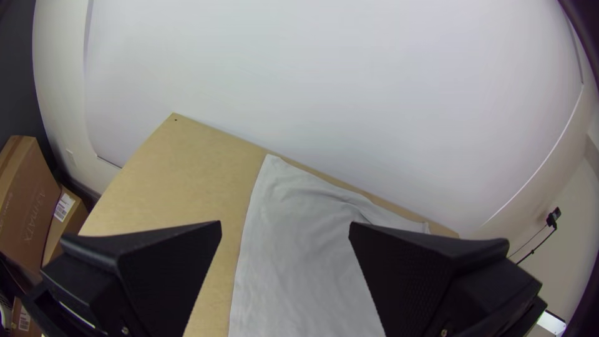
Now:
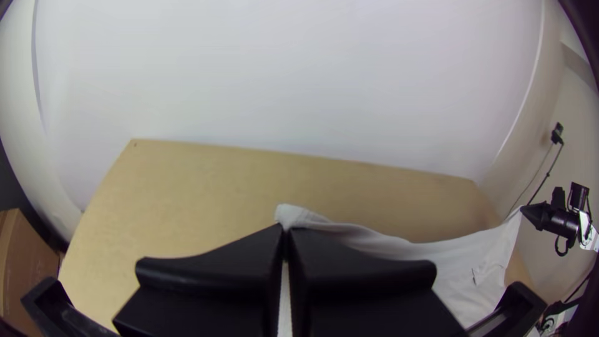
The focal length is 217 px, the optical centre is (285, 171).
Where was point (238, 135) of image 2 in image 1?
[269, 139]
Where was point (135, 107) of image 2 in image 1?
[185, 86]
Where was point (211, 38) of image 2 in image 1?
[272, 51]
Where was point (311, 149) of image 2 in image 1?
[326, 168]
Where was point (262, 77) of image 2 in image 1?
[305, 98]
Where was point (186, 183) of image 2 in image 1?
[217, 170]
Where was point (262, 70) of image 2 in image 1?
[307, 93]
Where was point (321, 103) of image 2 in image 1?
[347, 134]
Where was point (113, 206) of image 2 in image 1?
[148, 173]
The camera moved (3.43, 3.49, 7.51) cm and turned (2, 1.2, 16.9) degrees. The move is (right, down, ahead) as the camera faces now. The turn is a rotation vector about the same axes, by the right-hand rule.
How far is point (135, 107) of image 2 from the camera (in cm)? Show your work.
Same point in image 1: (185, 86)
Lens distortion: too large to triangulate
Depth by eye ≈ 38.2 cm
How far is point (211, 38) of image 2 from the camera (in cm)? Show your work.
Same point in image 1: (272, 51)
Lens distortion: too large to triangulate
Depth by eye ≈ 33.1 cm
